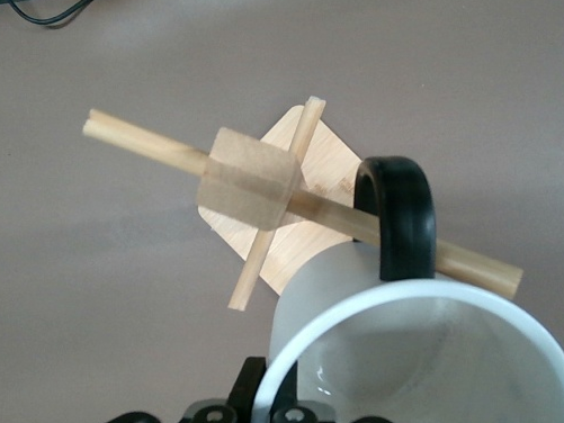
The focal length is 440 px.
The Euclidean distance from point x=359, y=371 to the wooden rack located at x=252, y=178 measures 4.5 inches.
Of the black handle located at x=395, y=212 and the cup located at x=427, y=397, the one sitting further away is the cup.
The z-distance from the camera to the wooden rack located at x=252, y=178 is 5.2 inches.
